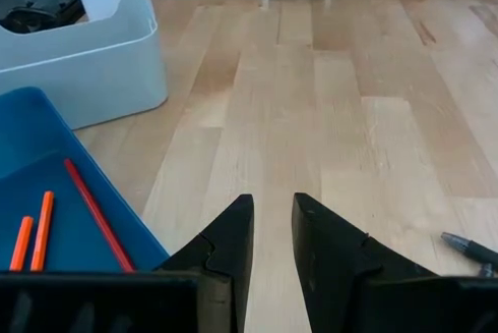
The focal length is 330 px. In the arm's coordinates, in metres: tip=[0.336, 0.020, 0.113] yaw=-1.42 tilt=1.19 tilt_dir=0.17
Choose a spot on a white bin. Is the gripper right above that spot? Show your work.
White bin: pixel (92, 62)
Where the gripper would land: below the image
Offset right in the image ≈ -0.147 m
Offset up in the image ≈ 0.203 m
Image right, in the arm's axes = (cos(yaw), sin(yaw)) = (cos(-1.42), sin(-1.42)) = (0.150, -0.989)
Image up, in the arm's axes = (-sin(yaw), cos(yaw)) = (0.989, 0.150)
Move = offset right · image right + offset up · image up = -0.147 · (0.150, -0.989) + 0.203 · (0.989, 0.150) = (0.179, 0.176) m
Goal = tip + move = (0.336, 0.020) + (0.179, 0.176) = (0.515, 0.196) m
Distance to move = √(0.179² + 0.176²) = 0.251 m
Lined up (within 0.02 m)? 0.251 ≥ 0.02, so no
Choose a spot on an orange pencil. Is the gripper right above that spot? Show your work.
Orange pencil: pixel (27, 221)
Where the gripper would land: below the image
Offset right in the image ≈ -0.180 m
Offset up in the image ≈ 0.081 m
Image right, in the arm's axes = (cos(yaw), sin(yaw)) = (cos(-1.42), sin(-1.42)) = (0.150, -0.989)
Image up, in the arm's axes = (-sin(yaw), cos(yaw)) = (0.989, 0.150)
Move = offset right · image right + offset up · image up = -0.180 · (0.150, -0.989) + 0.081 · (0.989, 0.150) = (0.053, 0.190) m
Goal = tip + move = (0.336, 0.020) + (0.053, 0.190) = (0.389, 0.210) m
Distance to move = √(0.053² + 0.190²) = 0.197 m
Lined up (within 0.02 m)? 0.197 ≥ 0.02, so no
